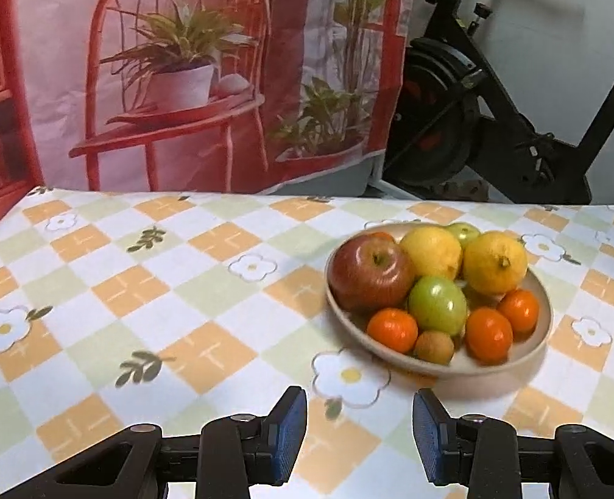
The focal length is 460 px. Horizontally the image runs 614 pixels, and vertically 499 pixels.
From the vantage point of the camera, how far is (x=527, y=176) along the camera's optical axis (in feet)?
4.05

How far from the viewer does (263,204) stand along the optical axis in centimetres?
52.1

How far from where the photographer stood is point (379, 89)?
126.5cm

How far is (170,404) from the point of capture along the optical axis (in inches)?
11.35

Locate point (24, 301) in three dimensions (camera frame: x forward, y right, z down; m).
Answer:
(0.363, -0.264, 0.041)

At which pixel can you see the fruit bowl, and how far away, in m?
(537, 342), 0.319 m

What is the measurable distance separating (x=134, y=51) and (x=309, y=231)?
544mm

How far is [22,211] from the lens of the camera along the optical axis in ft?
1.64

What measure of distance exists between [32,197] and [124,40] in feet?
1.17

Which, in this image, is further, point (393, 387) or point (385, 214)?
point (385, 214)

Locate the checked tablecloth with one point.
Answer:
(136,300)

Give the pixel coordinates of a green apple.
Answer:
[437, 303]

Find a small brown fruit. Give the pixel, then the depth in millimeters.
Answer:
(434, 346), 307 millimeters

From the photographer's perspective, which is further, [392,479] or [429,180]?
[429,180]

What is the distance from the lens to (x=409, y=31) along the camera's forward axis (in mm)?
1226

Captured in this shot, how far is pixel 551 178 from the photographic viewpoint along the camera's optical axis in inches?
45.71

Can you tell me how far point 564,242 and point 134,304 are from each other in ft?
1.57

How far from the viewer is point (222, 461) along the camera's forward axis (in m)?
0.08

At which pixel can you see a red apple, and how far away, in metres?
[372, 273], 0.333 metres

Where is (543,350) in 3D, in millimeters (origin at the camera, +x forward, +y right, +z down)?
(340, 198, 83)

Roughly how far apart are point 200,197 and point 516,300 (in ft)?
1.22

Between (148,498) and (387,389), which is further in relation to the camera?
(387,389)
